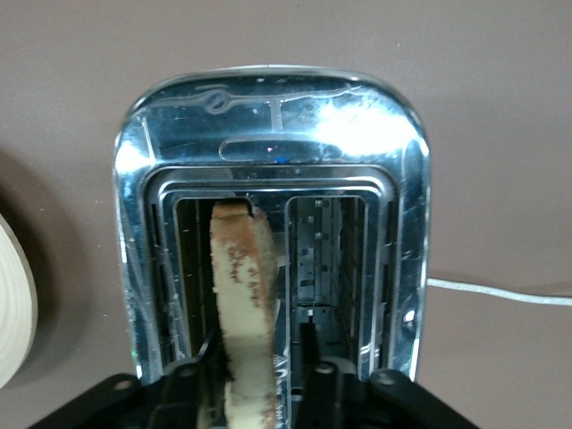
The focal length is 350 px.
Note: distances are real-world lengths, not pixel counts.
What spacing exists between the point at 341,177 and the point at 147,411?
0.114 metres

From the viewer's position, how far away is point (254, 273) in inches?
5.40

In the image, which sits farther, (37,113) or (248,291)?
(37,113)

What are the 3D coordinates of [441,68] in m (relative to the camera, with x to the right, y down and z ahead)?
(0.138, -0.132, 0.308)

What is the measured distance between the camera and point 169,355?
0.594 ft

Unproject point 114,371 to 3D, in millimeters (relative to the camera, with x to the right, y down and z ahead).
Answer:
(-199, 179, 394)

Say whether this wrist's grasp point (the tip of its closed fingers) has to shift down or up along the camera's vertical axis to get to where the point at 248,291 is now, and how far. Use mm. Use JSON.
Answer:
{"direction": "up", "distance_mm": 30}

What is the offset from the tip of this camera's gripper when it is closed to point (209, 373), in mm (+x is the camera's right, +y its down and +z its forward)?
(-17, -4, -41)

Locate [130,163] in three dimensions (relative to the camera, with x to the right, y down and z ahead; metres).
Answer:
(-0.071, -0.024, 0.155)

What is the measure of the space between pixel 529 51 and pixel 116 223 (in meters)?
0.359

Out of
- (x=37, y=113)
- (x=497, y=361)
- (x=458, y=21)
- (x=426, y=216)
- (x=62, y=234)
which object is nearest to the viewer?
(x=426, y=216)

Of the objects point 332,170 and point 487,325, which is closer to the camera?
point 332,170

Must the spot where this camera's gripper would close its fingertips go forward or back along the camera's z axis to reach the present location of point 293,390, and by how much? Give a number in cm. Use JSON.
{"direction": "forward", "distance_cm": 3.3}

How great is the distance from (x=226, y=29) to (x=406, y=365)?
0.298 metres

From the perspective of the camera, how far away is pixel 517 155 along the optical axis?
0.325 m

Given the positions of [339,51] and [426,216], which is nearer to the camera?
[426,216]

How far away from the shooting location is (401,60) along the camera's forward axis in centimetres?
30.7

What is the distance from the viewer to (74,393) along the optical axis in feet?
1.319

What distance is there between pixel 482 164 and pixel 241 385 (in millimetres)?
300

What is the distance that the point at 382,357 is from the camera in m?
0.184

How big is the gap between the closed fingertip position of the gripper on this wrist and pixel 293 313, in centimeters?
3.9

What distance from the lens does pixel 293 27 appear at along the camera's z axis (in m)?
0.303

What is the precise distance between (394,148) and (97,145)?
11.64 inches

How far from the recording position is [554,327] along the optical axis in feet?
1.204

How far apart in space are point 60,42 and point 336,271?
31.8cm

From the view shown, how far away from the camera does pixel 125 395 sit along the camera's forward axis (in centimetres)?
10.3

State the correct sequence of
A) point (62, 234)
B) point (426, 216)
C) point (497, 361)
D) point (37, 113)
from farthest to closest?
point (497, 361)
point (62, 234)
point (37, 113)
point (426, 216)
